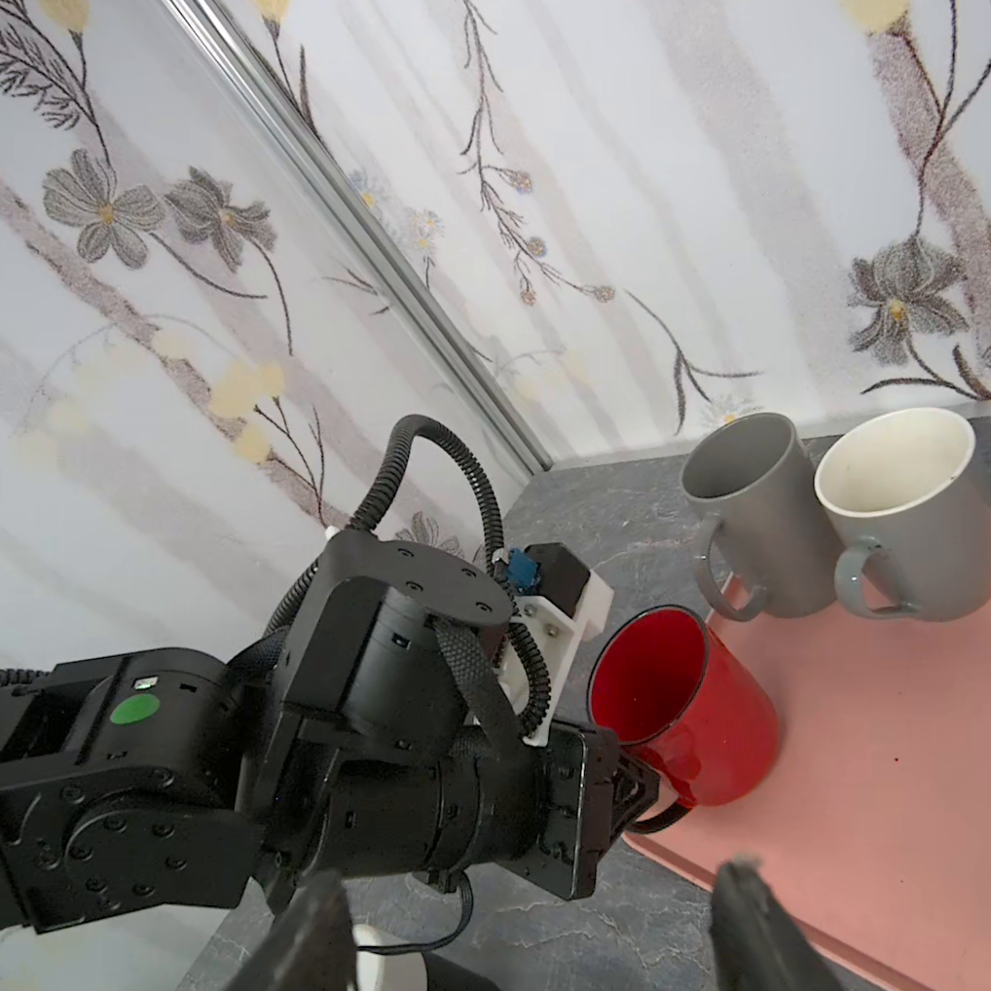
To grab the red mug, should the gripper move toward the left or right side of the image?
right

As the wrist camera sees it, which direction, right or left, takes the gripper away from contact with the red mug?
left

